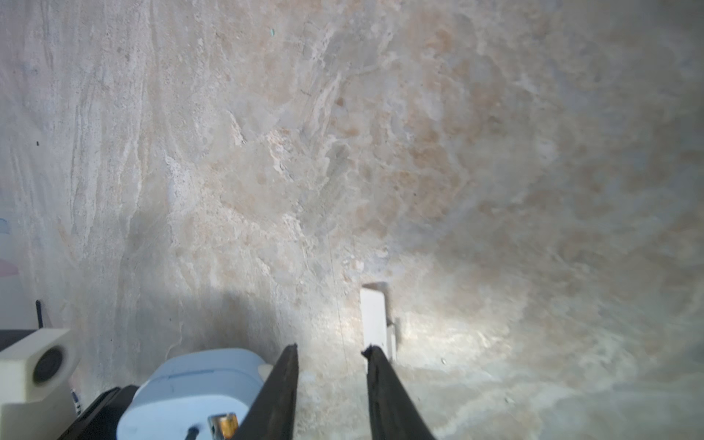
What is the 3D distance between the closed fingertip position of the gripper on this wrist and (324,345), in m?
0.079

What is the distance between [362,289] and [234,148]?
0.129m

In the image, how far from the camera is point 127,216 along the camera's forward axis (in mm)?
248

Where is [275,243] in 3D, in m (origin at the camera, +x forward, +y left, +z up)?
(0.175, 0.044, -0.015)

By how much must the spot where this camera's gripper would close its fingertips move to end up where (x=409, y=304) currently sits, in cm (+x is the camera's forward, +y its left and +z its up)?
(4.6, -4.1, 0.6)

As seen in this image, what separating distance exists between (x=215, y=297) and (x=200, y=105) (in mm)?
144

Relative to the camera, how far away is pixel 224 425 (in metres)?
0.151

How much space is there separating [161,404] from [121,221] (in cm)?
19.2

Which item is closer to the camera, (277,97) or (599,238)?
(599,238)

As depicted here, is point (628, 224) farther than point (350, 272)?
No

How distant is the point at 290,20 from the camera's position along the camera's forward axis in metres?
0.147

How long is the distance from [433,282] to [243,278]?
0.138 m

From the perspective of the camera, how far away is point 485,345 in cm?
12.7

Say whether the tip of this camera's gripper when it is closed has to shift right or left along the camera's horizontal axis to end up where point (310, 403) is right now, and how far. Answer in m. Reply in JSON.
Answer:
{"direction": "left", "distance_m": 0.020}

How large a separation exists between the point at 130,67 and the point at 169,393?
0.246 m

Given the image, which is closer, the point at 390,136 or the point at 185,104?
the point at 390,136

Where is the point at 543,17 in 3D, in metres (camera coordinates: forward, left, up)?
(0.101, -0.086, 0.078)

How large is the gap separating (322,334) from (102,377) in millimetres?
355

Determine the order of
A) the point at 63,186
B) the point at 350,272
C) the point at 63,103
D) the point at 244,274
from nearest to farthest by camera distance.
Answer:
the point at 350,272 → the point at 244,274 → the point at 63,103 → the point at 63,186

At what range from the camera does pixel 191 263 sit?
21.6 cm

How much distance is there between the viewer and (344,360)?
16.4 cm

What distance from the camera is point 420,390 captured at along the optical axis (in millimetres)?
145

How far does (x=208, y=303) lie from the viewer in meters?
0.213

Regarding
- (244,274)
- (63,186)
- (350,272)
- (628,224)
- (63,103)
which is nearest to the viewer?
(628,224)

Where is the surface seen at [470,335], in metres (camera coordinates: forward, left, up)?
(0.130, -0.071, -0.057)

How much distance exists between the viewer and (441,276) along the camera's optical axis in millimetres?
132

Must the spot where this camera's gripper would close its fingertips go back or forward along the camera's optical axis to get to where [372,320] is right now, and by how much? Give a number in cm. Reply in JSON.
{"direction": "forward", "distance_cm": 5.5}
